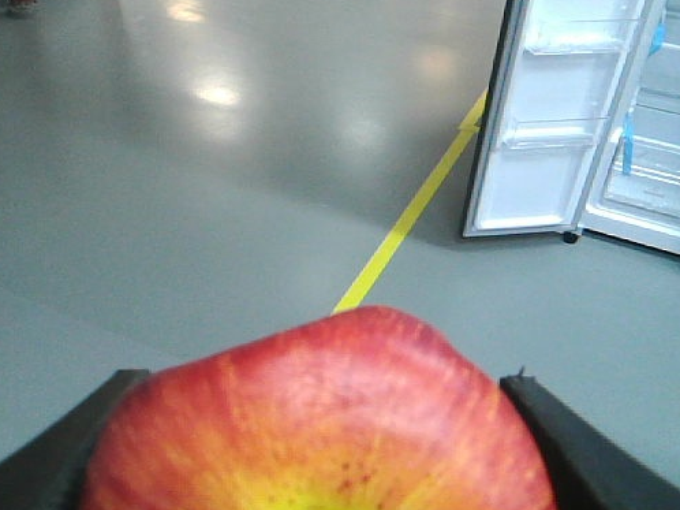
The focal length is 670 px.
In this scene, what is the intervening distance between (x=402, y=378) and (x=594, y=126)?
1959mm

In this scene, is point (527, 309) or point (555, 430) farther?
point (527, 309)

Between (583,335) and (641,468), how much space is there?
6.085 feet

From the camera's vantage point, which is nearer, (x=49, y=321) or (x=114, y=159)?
(x=49, y=321)

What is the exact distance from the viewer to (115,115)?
2.688 m

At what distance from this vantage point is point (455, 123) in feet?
9.076

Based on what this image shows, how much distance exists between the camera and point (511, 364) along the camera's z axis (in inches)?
68.38

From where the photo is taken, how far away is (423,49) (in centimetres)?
336.1

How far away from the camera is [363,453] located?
8.5 cm

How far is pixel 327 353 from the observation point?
0.092 metres

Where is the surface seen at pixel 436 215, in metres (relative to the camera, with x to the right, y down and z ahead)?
(0.318, -0.131, 2.243)

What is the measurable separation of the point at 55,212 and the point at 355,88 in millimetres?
1421

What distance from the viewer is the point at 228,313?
1.834 meters

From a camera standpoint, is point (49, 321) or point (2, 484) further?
point (49, 321)

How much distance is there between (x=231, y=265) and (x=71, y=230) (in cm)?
53.5

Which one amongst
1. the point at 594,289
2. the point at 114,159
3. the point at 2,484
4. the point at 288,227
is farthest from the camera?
the point at 114,159

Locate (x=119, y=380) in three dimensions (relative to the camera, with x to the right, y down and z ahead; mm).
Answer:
(-34, 19, 104)

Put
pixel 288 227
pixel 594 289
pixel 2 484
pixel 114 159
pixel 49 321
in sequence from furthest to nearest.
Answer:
pixel 114 159, pixel 288 227, pixel 594 289, pixel 49 321, pixel 2 484

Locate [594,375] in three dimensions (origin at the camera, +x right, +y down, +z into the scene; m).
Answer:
(0.642, 0.304, 1.724)

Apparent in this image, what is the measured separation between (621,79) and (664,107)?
56.1 centimetres

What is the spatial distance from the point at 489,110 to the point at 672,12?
79.7cm

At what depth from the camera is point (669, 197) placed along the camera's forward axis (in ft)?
6.805

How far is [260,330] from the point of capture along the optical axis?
178.7 centimetres
